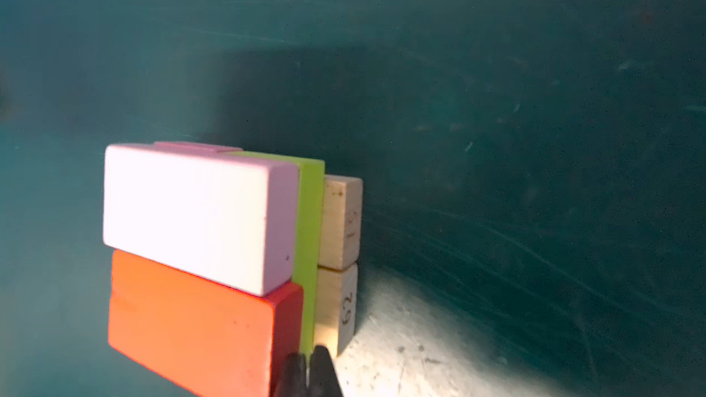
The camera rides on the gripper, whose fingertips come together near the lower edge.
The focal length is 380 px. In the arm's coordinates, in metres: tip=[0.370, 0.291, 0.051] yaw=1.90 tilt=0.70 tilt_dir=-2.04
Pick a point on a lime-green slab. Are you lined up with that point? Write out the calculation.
Lime-green slab: pixel (309, 219)
Going straight down, the gripper lands at: (331, 335)
Offset right in the picture ≈ -0.002 m
Offset up in the picture ≈ 0.034 m
Picture right, in the arm's axes = (cos(yaw), sin(yaw)) = (cos(1.90), sin(1.90)) = (-0.323, 0.946)
Picture up, in the arm's axes = (-sin(yaw), cos(yaw)) = (-0.946, -0.323)
Move = offset right · picture right + offset up · picture up = -0.002 · (-0.323, 0.946) + 0.034 · (-0.946, -0.323) = (-0.032, -0.013) m
Target = tip + move = (0.370, 0.291) + (-0.032, -0.013) = (0.338, 0.278) m
Distance to move = √((-0.032)² + (-0.013)²) = 0.035 m
Lined up (within 0.02 m)? 0.035 ≥ 0.02, so no
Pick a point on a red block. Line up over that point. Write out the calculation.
Red block: pixel (191, 329)
Going straight down, the gripper lands at: (331, 335)
Offset right in the picture ≈ -0.026 m
Offset up in the picture ≈ 0.009 m
Picture right, in the arm's axes = (cos(yaw), sin(yaw)) = (cos(1.90), sin(1.90)) = (-0.323, 0.946)
Picture up, in the arm's axes = (-sin(yaw), cos(yaw)) = (-0.946, -0.323)
Move = offset right · picture right + offset up · picture up = -0.026 · (-0.323, 0.946) + 0.009 · (-0.946, -0.323) = (0.000, -0.028) m
Target = tip + move = (0.370, 0.291) + (0.000, -0.028) = (0.370, 0.263) m
Distance to move = √(0.000² + (-0.028)²) = 0.028 m
Lined up before the move (within 0.02 m)? 0.028 ≥ 0.02, so no
